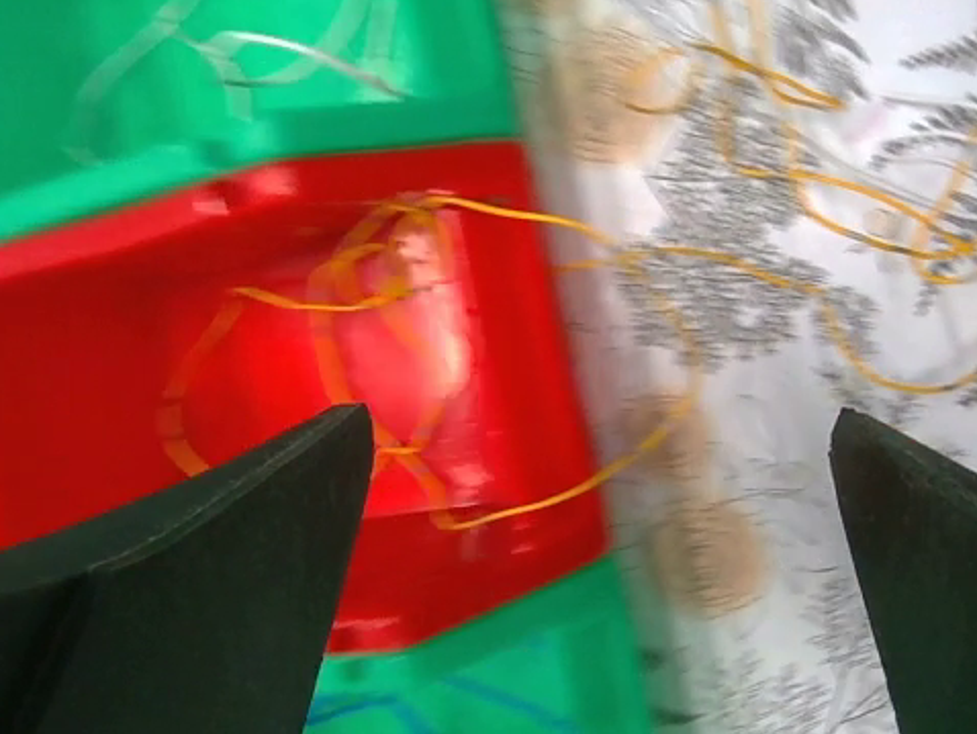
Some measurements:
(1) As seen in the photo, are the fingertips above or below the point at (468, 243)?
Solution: Below.
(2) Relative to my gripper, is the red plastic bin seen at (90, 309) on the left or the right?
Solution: left
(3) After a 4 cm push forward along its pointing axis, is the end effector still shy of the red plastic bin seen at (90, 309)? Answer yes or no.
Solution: Yes.
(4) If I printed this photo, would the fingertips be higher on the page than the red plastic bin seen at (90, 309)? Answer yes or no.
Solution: No.
